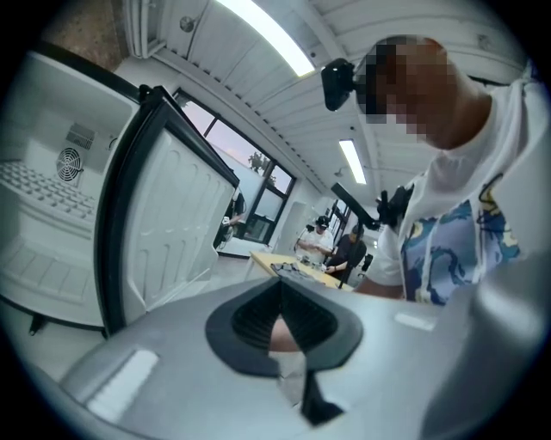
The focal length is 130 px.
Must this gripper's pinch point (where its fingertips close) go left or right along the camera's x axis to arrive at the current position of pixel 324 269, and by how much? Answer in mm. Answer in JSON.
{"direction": "right", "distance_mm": 552}

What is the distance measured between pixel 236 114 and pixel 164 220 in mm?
2487

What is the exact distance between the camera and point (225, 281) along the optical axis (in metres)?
1.73

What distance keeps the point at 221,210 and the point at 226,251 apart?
2.34 meters

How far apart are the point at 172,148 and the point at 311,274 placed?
51.30 inches

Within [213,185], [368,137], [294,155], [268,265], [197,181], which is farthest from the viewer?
[294,155]

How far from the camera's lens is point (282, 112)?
1.76 m

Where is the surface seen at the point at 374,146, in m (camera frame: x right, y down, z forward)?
(1.363, -0.955, 1.405)

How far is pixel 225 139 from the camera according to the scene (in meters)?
2.19

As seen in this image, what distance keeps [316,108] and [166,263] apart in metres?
2.16

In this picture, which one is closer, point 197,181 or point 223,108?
point 197,181

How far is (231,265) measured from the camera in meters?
2.25

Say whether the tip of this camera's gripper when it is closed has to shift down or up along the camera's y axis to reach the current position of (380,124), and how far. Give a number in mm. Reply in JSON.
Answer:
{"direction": "up", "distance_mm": 1194}

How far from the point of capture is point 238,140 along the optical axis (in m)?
2.36

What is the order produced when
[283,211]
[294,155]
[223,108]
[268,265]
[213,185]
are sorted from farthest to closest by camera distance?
[283,211] → [294,155] → [223,108] → [268,265] → [213,185]

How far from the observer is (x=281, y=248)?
3.06 m

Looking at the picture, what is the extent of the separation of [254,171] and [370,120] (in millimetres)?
2294

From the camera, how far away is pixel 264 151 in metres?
2.79

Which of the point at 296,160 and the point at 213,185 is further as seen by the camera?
the point at 296,160

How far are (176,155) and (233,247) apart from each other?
105.27 inches

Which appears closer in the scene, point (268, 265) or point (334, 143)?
point (268, 265)

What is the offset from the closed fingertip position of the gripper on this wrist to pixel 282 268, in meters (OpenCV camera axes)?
(0.051, 0.384, 0.916)

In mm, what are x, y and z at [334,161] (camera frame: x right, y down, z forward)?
(1237, -1154, 2485)

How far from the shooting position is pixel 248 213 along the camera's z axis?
9.563 feet

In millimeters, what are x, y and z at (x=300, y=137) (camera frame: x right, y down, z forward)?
(478, -1497, 2223)

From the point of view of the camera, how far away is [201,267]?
0.40 m

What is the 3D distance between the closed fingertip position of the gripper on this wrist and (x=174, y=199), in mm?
229
